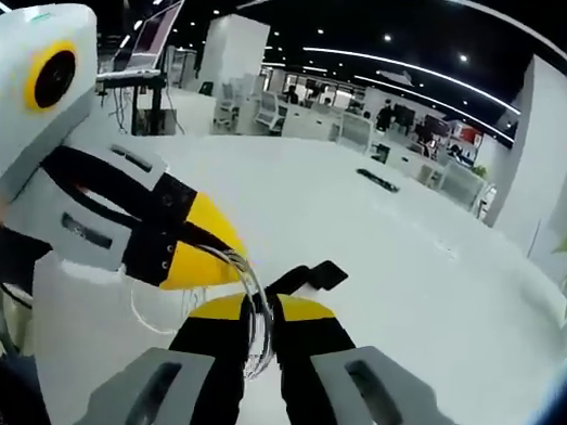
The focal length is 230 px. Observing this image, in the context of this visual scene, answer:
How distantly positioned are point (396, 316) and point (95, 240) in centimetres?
29.7

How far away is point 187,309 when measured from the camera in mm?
173

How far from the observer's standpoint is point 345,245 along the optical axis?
0.33 metres

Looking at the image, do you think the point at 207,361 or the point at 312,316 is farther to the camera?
the point at 312,316

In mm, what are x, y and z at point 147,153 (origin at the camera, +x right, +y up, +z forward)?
(-77, 33, 111)

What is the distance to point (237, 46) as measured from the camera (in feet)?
11.74

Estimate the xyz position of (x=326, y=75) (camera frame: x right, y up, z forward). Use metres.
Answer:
(1.102, 3.212, 4.673)

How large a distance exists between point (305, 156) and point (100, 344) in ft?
2.26

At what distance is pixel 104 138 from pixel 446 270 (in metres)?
0.51

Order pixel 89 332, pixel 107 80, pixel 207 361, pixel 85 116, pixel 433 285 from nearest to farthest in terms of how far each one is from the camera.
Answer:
pixel 207 361 → pixel 85 116 → pixel 89 332 → pixel 433 285 → pixel 107 80

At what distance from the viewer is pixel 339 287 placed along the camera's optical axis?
256 millimetres

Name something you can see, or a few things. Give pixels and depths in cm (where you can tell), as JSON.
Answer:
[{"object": "black Velcro strap", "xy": [313, 277]}, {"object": "stand", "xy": [141, 79], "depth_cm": 48.9}]

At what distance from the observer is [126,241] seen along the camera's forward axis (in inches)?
3.36

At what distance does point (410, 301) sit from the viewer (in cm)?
26.3

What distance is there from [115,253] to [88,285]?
13.1 cm

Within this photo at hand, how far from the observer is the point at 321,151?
84.0cm

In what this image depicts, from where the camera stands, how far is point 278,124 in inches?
125.68

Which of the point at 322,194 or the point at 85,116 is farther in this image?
the point at 322,194
